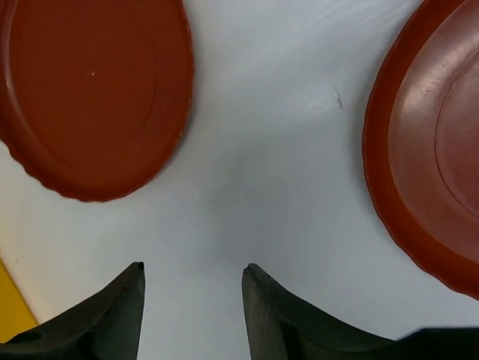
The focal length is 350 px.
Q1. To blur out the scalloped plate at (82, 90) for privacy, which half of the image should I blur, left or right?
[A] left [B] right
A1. A

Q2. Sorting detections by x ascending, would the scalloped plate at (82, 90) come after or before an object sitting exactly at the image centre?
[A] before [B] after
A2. A

